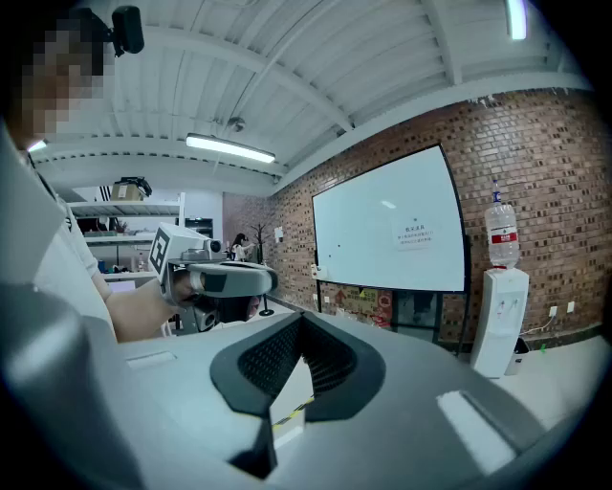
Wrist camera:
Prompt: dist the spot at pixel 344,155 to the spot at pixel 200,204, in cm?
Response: They're about 609.2 centimetres apart.

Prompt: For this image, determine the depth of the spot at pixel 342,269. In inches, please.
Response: About 45.0 inches from the camera.

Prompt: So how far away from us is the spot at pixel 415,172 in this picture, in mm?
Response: I'd say 701 millimetres.

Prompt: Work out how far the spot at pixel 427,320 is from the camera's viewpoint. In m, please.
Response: The spot at pixel 427,320 sits about 0.826 metres away.

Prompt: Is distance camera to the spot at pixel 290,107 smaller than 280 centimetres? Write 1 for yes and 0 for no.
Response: 1

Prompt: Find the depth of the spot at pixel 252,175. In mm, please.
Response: The spot at pixel 252,175 sits about 2536 millimetres away.

